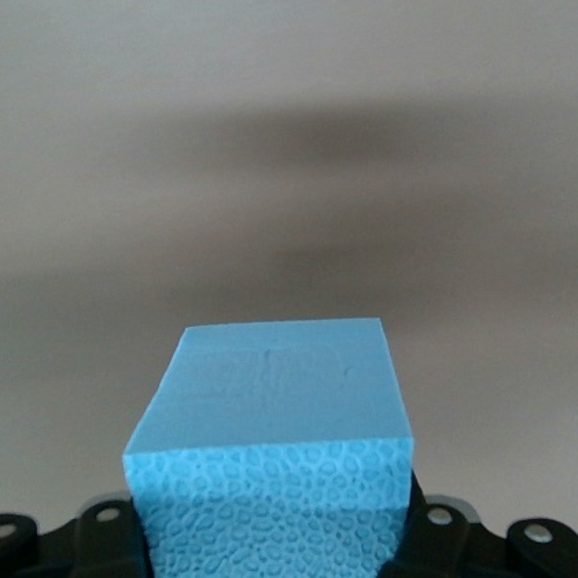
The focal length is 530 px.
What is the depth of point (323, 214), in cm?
29.0
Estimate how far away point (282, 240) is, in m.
0.294
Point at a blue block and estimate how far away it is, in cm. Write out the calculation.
Location: (267, 459)
Endpoints: (125, 452), (412, 452)
Size in pixels = 412 - 125 = 287 px
Physical size ≈ 6.2 cm
Depth = focal length × physical size / size in pixels = 530 × 6.2 / 287 = 11.4 cm
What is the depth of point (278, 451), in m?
0.114
